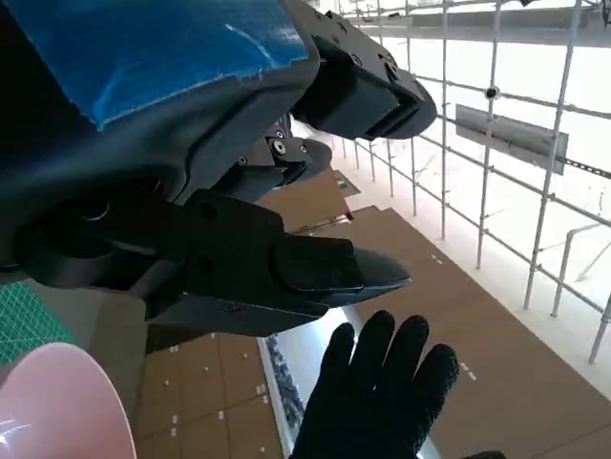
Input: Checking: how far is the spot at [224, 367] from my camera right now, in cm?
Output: 245
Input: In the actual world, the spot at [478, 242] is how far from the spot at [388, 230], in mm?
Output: 817
